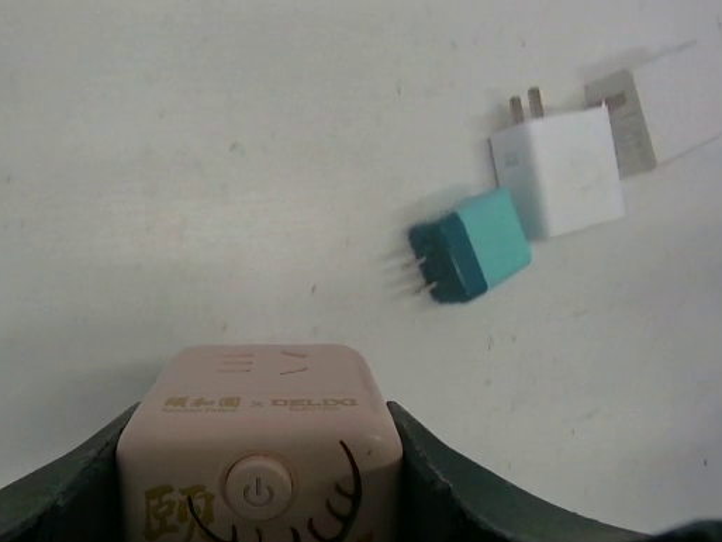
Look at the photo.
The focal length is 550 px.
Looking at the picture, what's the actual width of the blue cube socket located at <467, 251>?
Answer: Around 49 mm, I'd say.
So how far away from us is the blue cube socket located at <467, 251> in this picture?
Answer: That's 244 mm.
